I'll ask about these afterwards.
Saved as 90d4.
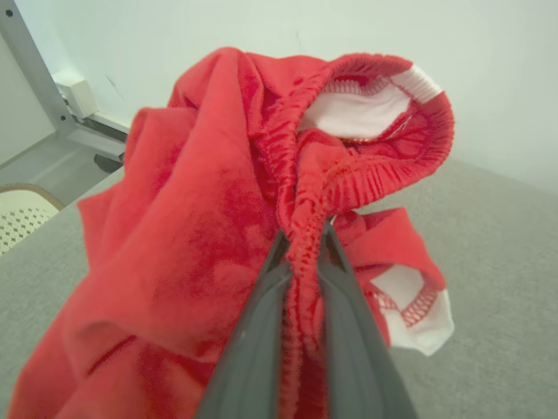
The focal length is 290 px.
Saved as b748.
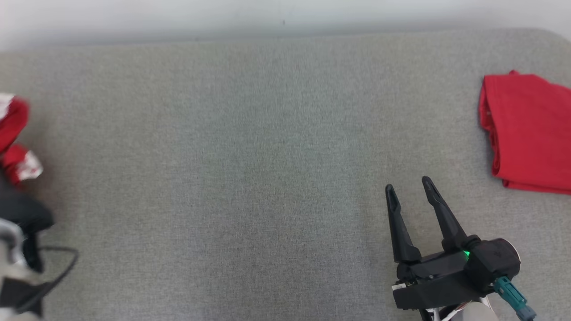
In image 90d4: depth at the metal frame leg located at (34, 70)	22.9 inches
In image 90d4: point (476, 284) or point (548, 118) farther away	Point (548, 118)
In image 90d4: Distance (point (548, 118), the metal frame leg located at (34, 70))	34.5 inches
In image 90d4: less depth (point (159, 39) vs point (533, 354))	Point (533, 354)
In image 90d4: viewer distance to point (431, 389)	5.2 inches
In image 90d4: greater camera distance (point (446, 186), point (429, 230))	Point (446, 186)
